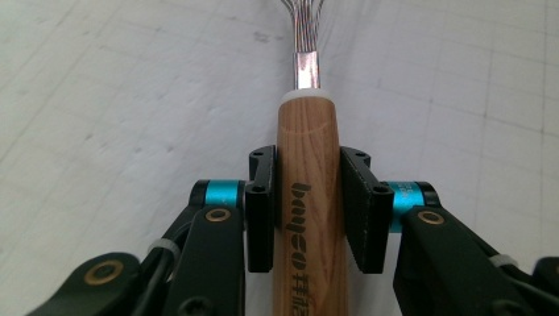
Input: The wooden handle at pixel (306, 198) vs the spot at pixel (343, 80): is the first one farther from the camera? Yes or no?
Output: No.
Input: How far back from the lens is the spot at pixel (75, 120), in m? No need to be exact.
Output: Around 0.13 m.
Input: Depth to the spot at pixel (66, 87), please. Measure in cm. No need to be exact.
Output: Around 14 cm.
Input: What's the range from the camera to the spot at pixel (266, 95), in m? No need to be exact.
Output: Around 0.14 m.
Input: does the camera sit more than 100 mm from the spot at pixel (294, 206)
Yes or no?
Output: No.
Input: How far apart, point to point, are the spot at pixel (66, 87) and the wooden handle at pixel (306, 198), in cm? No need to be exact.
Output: Around 14 cm.
